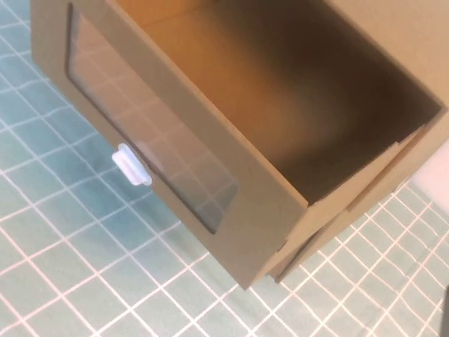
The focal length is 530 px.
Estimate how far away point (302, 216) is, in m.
0.326
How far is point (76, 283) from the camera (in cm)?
50.2
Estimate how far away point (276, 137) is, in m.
0.542
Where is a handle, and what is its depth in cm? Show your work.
Position in the image: (132, 167)
Opposite edges: (118, 149), (146, 185)
Apparent size = √((146 − 118)² + (185 − 149)²) = 46 px
Actual size ≈ 3.5 cm
Depth = focal length × actual size / apparent size = 530 × 3.5 / 46 = 40.3 cm
